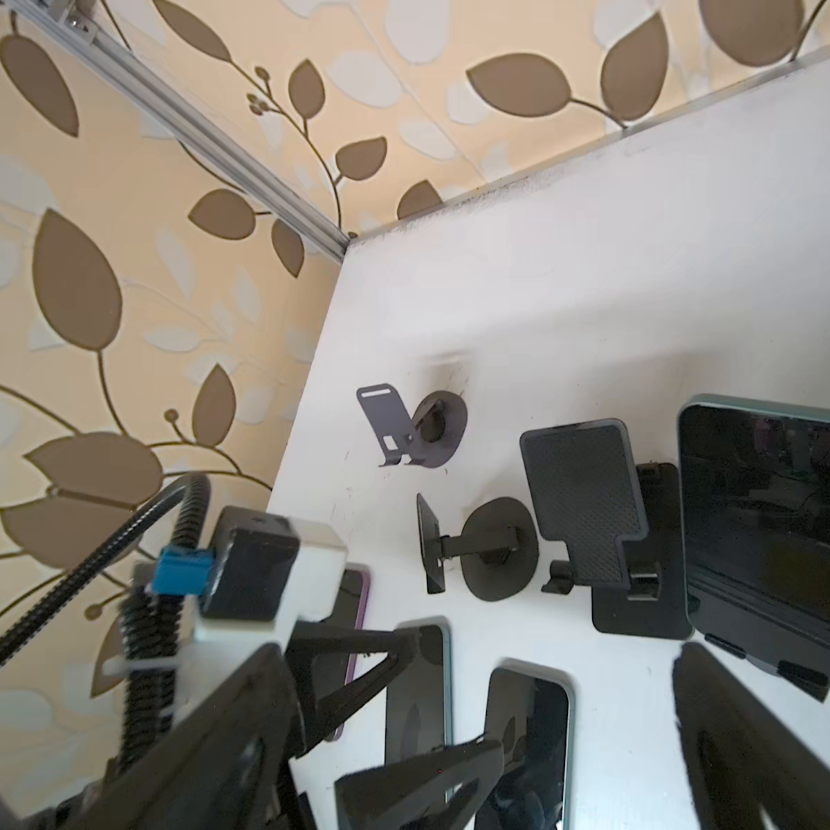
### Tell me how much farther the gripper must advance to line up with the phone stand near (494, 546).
9.5 in

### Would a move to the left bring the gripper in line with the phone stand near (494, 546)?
no

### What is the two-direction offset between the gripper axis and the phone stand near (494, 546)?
right 0.6 in; down 7.6 in

